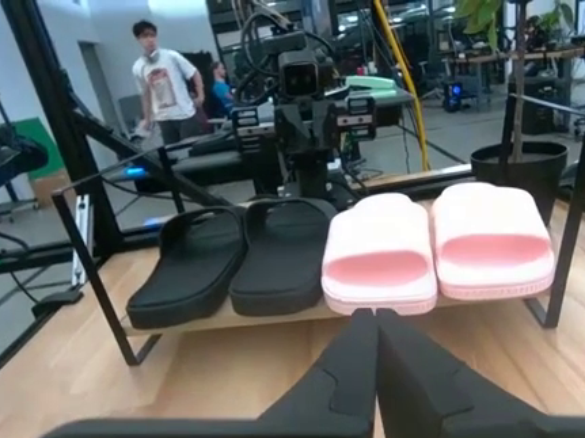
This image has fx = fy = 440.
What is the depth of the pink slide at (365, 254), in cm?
38.1
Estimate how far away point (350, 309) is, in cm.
35.2
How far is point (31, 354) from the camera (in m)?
0.479
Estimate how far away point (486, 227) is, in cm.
37.2
